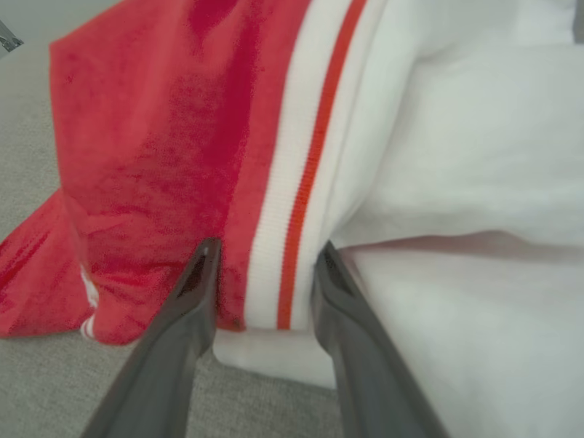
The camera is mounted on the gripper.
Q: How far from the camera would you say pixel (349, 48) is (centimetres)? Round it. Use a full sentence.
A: From the lens, pixel (349, 48) is about 10 centimetres away.
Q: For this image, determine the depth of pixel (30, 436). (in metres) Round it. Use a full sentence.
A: The z-distance from the camera to pixel (30, 436) is 0.15 metres.
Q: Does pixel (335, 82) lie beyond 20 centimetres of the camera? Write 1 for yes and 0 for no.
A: 0
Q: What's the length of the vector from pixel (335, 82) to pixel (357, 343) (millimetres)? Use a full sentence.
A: The distance separating pixel (335, 82) and pixel (357, 343) is roughly 68 millimetres.
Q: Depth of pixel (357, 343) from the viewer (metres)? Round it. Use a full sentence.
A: Pixel (357, 343) appears at a camera distance of 0.08 metres.
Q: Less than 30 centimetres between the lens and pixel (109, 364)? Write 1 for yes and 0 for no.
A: 1
